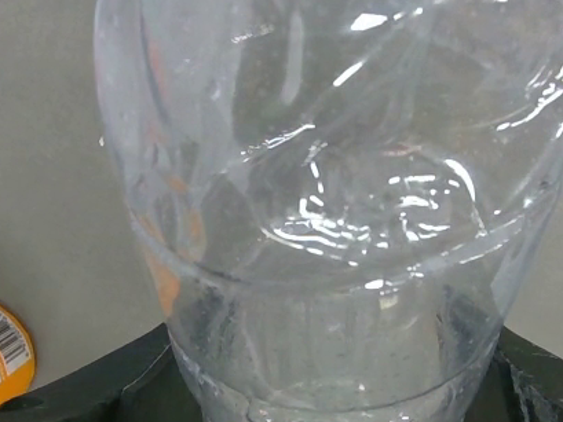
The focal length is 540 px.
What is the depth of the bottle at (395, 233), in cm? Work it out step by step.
True size ≈ 18.9 cm
Endpoints: (136, 233), (540, 233)
Size in the image = 540 − 136 = 404 px
Distance = focal length × true size / size in the image = 540 × 18.9 / 404 = 25.3 cm
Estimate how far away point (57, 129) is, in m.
0.24
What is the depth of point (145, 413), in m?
0.09
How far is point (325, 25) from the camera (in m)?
0.23
